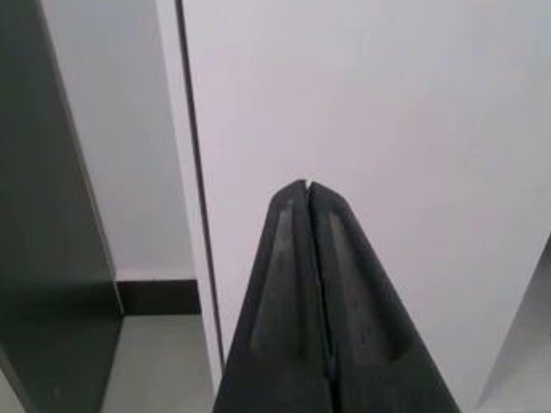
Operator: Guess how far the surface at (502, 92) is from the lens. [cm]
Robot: Its depth is about 34.9 centimetres.
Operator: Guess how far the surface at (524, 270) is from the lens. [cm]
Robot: Its depth is about 44.5 centimetres.
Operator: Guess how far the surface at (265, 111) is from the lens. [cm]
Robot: Its depth is about 35.4 centimetres.
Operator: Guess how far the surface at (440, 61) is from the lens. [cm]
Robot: Its depth is about 33.5 centimetres.
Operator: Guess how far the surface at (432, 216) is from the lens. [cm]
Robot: Its depth is about 41.1 centimetres.
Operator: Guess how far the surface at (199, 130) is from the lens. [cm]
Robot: Its depth is about 36.2 centimetres.
